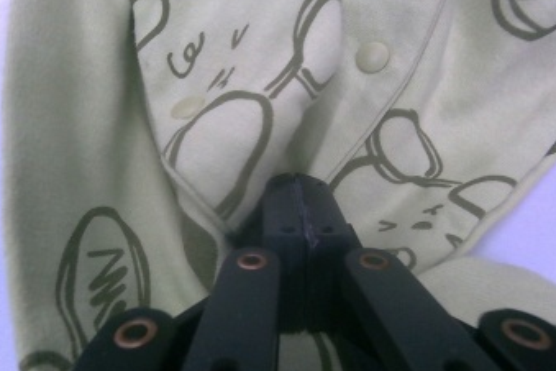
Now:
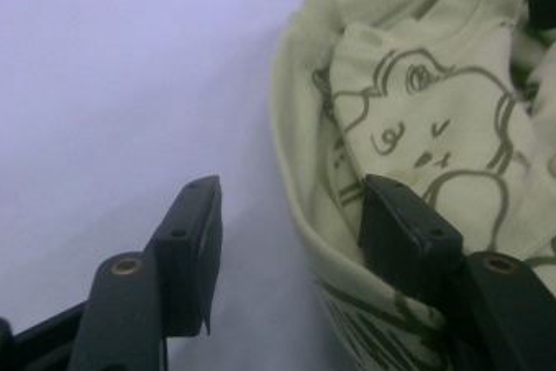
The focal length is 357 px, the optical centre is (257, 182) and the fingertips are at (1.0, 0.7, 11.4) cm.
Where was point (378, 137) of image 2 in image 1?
[178, 54]
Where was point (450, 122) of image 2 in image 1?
[249, 26]
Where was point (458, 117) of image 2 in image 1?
[256, 19]
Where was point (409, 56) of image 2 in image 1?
out of view
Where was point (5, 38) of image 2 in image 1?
out of view
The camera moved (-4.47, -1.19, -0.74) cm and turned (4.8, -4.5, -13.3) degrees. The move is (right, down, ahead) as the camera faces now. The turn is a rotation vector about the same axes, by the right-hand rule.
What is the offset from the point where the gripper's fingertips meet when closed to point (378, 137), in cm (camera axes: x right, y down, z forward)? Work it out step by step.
Match in image 1: (178, 54)
Lens distortion: small
Without the rotation = (178, 54) rotated by (-4.8, 4.5, 13.3) degrees = (235, 77)
Disparity in x = 235 - 378 = -143 px
Pixels from centre = 235 - 257 = -22 px
Depth = (focal length × move right - pixels from centre × move ahead) / disparity = (357 × (-4.47) - (-22) × (-0.74)) / (-143) = (-1595.79 - 16.28) / (-143) = -1612.07 / (-143) = 11.3 cm
Right of the camera = (x - centre x) × depth / focal length = (378 - 257) × 11.3 / 357 = 3.8 cm
Down from the camera = (y - centre y) × depth / focal length = (137 - 182) × 11.3 / 357 = -1.4 cm
Offset = (right, down, depth) - fingertips = (3.8, -1.4, 11.3) - (1.0, 0.7, 11.4) = (2.8, -2.1, -0.1) cm
Between the fingers? no
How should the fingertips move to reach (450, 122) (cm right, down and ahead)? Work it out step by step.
Match in image 1: (249, 26)
Lens distortion: small
Without the rotation = (249, 26) rotated by (-4.8, 4.5, 13.3) degrees = (308, 65)
Disparity in x = 308 - 450 = -142 px
Pixels from centre = 308 - 257 = 51 px
Depth = (focal length × move right - pixels from centre × move ahead) / disparity = (357 × (-4.47) - 51 × (-0.74)) / (-142) = (-1595.79 - (-37.74)) / (-142) = -1558.05 / (-142) = 11.0 cm
Right of the camera = (x - centre x) × depth / focal length = (450 - 257) × 11.0 / 357 = 5.9 cm
Down from the camera = (y - centre y) × depth / focal length = (122 - 182) × 11.0 / 357 = -1.8 cm
Offset = (right, down, depth) - fingertips = (5.9, -1.8, 11.0) - (1.0, 0.7, 11.4) = (4.9, -2.5, -0.4) cm
Between the fingers? no
